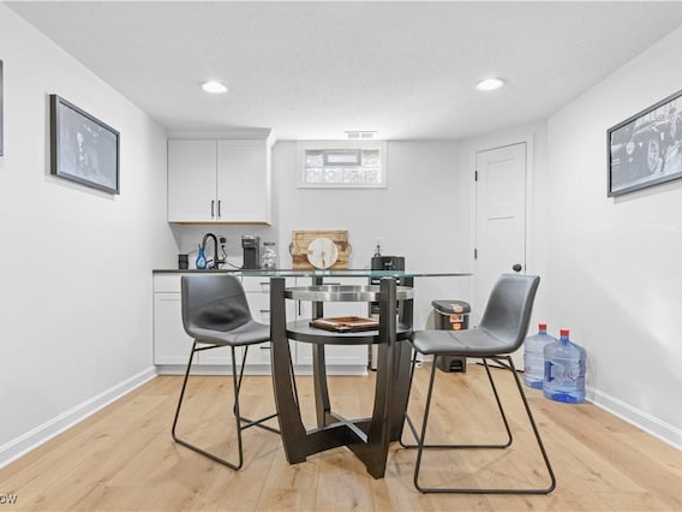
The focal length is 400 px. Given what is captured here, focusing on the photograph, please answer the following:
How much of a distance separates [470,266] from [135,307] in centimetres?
321

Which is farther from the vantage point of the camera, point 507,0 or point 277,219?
point 277,219

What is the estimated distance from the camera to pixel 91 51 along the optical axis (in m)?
2.41

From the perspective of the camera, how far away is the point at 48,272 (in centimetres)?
227

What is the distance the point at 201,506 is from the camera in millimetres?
1621

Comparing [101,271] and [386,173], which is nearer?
[101,271]

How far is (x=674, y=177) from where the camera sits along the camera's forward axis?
2214 millimetres

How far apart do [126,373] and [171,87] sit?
2.19m

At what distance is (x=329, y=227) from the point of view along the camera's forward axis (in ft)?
14.4

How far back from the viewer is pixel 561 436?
2.32m

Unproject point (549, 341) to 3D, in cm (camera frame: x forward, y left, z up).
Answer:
(344, -175, -72)

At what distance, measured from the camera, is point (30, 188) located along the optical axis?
7.01ft

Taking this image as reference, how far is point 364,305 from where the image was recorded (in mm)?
3673

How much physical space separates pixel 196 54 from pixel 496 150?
295cm

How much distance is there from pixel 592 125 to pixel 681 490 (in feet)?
7.76

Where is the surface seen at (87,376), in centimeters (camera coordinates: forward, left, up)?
(260, 165, -78)

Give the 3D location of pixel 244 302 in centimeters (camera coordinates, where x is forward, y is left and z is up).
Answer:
(250, 60, -29)

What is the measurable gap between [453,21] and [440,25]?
7cm

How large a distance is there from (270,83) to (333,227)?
5.97 feet

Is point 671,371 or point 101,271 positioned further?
point 101,271

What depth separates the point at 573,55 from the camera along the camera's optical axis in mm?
2535

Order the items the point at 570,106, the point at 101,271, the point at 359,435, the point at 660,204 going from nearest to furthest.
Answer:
the point at 359,435
the point at 660,204
the point at 101,271
the point at 570,106

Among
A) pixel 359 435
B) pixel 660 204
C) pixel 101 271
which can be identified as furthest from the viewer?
pixel 101 271
